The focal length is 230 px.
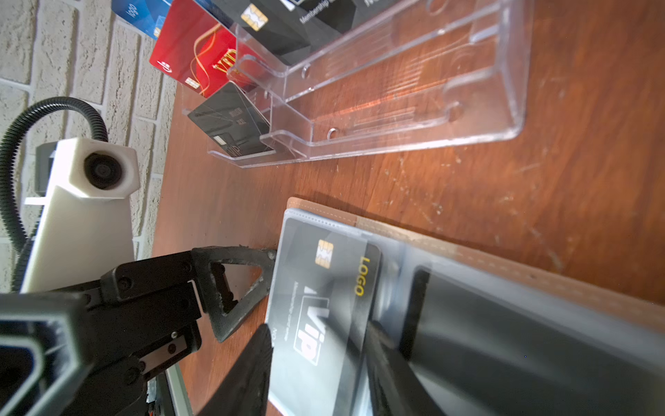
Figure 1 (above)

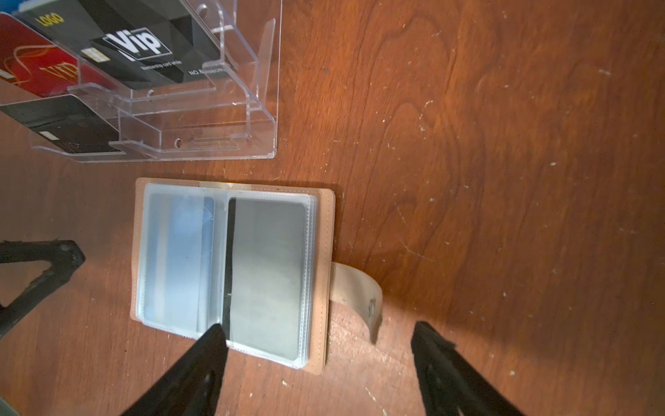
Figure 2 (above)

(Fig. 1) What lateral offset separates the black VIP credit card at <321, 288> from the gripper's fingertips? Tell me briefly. Approximately 0.1 inches to the right.
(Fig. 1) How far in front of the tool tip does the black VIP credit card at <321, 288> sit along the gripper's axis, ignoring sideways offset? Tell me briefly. 0.8 inches forward.
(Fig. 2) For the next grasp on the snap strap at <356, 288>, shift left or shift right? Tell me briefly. For the snap strap at <356, 288>, it's right.
